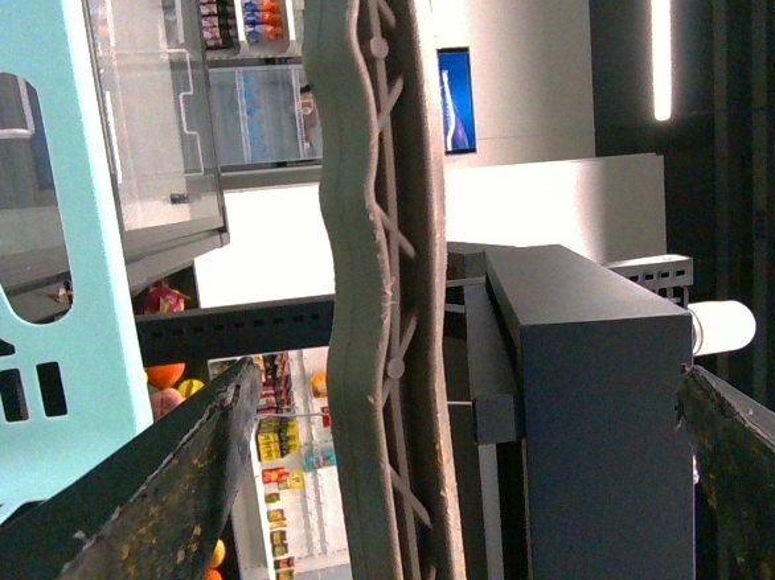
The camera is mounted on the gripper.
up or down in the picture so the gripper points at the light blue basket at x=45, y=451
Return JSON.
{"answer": "down"}

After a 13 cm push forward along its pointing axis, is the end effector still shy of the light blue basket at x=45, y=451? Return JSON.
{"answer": false}

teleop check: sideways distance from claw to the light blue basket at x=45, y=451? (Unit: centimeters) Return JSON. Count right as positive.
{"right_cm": -17.1}

